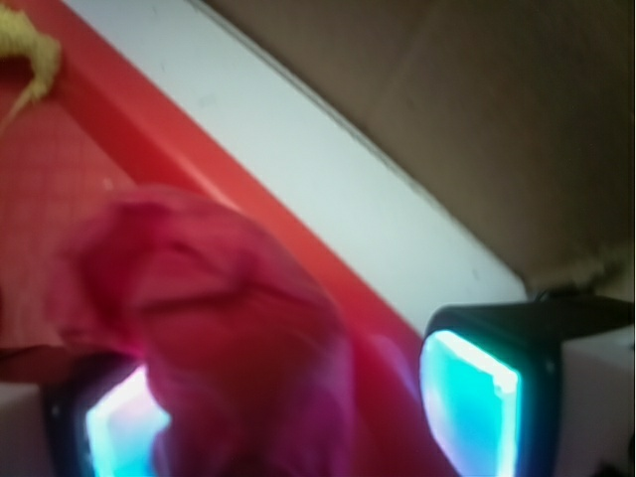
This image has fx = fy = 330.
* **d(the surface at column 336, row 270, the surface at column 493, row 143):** 5.2 centimetres
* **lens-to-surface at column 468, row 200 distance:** 9.6 centimetres
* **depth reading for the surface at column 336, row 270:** 6.9 centimetres
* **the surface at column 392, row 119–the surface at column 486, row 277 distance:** 5.6 centimetres
